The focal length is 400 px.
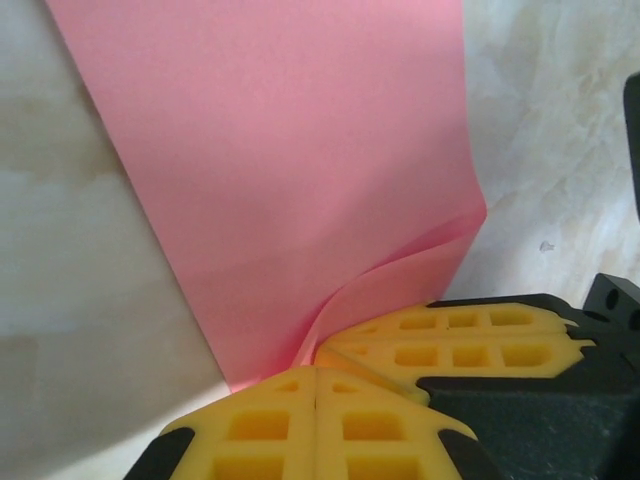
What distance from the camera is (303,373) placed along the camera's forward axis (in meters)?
0.09

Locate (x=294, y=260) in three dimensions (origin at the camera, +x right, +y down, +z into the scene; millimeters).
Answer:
(-5, 4, 99)

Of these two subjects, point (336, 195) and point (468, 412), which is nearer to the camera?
point (468, 412)

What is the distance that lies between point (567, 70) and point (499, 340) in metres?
0.11

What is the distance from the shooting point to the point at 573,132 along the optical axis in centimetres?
15.9

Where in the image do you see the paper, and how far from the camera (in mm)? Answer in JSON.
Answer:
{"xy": [290, 150], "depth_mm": 89}

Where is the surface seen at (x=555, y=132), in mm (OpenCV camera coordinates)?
(94, -43, 151)

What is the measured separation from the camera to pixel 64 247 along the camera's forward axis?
0.228 ft

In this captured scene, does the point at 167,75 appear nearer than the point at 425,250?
Yes

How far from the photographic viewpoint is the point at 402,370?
0.08 metres

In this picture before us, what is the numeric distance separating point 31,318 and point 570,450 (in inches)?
3.95

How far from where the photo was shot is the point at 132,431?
0.09 metres

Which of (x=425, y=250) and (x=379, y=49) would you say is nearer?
(x=379, y=49)

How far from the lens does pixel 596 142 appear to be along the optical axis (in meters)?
0.17

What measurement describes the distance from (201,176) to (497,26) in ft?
0.32

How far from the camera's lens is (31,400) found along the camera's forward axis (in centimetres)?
7.4

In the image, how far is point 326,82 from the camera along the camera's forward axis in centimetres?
8.9

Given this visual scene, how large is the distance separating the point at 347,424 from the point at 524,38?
0.13 metres
